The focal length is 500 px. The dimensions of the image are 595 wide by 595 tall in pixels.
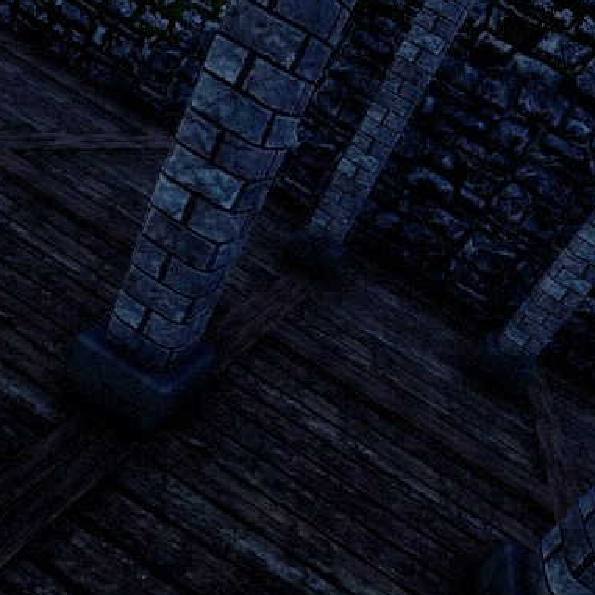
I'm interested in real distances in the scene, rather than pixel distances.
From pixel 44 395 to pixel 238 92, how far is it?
1790 millimetres

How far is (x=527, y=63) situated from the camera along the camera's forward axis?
6.58 metres

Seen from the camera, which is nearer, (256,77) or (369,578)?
(256,77)

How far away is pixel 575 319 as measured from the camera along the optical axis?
670 centimetres

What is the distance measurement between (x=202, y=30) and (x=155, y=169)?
304 cm

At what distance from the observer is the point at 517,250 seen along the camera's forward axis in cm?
673

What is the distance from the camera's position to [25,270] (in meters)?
3.44

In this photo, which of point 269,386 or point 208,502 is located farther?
point 269,386

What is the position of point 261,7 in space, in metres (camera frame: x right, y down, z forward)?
(-0.13, -1.08, 1.89)

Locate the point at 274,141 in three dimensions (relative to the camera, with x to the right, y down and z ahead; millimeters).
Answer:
(-93, -656, 2124)

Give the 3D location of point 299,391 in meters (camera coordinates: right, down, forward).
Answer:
(0.02, 0.69, 3.65)

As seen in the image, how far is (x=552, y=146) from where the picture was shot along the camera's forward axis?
20.8ft

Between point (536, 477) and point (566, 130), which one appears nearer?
point (536, 477)

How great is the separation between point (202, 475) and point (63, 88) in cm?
683

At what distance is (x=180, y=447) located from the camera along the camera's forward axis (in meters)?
2.72

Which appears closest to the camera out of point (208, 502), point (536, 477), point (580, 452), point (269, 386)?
point (208, 502)

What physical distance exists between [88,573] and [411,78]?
4635 millimetres

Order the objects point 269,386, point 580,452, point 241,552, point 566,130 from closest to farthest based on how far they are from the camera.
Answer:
point 241,552, point 269,386, point 580,452, point 566,130

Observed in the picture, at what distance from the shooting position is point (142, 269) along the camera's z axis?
237cm

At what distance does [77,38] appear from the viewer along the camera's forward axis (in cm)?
866

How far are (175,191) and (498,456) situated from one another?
11.1 ft

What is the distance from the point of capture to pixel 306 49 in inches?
75.7

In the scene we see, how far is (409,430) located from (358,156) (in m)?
2.80
